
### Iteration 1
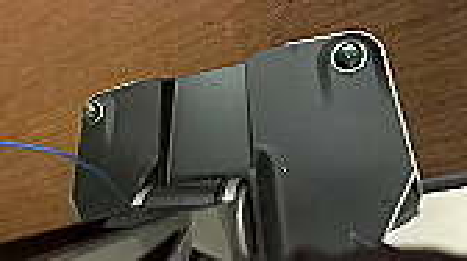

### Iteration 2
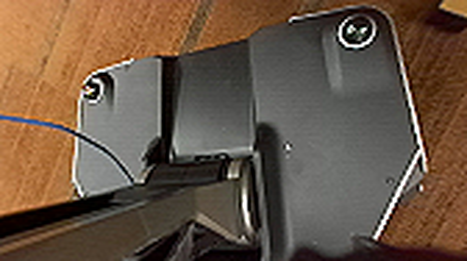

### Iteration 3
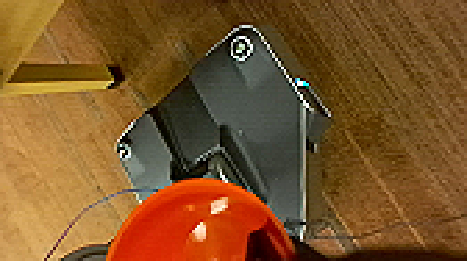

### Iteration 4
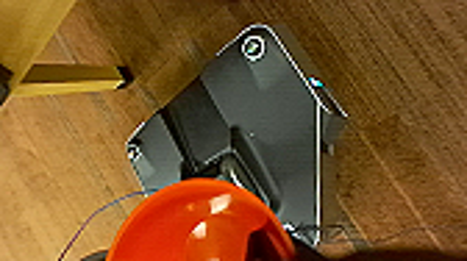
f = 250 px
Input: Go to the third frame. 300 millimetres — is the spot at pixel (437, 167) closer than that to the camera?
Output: no
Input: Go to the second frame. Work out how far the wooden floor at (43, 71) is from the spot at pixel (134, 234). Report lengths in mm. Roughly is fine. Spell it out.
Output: one thousand one hundred forty-four millimetres
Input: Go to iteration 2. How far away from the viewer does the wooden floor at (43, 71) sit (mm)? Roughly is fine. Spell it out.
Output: one thousand eighteen millimetres
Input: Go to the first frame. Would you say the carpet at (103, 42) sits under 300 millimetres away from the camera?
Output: no
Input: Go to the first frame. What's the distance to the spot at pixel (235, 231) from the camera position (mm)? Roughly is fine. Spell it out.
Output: three hundred thirty-seven millimetres
